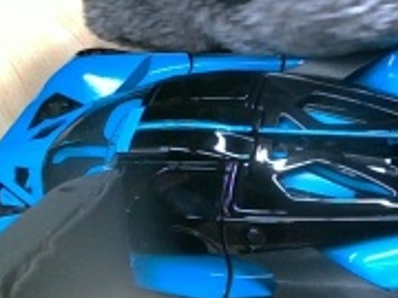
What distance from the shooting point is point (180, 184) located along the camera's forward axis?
0.09 meters

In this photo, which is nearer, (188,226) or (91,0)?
(188,226)

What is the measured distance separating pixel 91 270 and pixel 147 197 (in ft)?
0.05

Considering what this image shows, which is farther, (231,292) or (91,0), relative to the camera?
(91,0)

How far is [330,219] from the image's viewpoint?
0.07 m

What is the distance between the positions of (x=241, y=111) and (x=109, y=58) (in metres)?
0.04

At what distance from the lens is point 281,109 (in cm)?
8.6

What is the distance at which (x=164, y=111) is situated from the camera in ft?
0.32

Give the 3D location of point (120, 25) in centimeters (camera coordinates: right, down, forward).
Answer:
(-2.1, -3.4, 14.0)

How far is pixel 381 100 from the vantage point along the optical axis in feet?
0.26

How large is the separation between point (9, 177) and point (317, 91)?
6.4cm

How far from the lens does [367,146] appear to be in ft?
0.25

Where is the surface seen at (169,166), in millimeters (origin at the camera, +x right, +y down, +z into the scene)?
(-5, 3, 90)

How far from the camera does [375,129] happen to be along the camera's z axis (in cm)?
7.7

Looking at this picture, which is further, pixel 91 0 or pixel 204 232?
pixel 91 0

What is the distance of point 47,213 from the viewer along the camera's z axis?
8.0 centimetres

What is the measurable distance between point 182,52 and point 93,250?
5.8 cm
